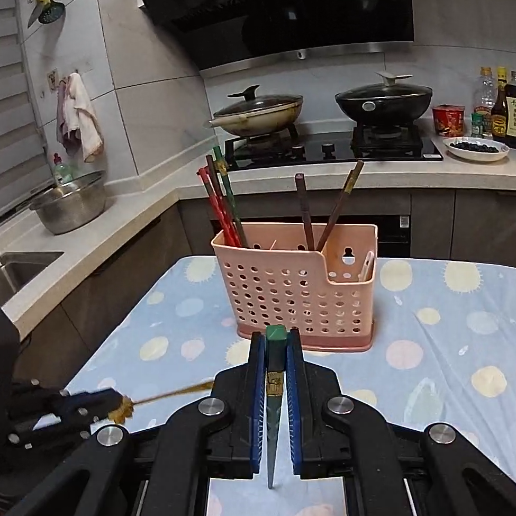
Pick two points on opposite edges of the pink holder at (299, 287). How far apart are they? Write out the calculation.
Physical size ≈ 17.8 cm
Edge pixels: (225, 285), (373, 288)
Apparent size = √((373 − 225)² + (288 − 285)²) = 148 px
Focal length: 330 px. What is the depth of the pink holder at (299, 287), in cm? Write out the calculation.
Distance from the camera = focal length × physical size / apparent size = 330 × 17.8 / 148 = 39.7 cm
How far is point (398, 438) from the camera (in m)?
0.070
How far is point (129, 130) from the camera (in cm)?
92.4
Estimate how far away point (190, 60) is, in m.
1.192
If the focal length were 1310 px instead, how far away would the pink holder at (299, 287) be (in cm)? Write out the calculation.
Distance from the camera = focal length × physical size / apparent size = 1310 × 17.8 / 148 = 157.6 cm
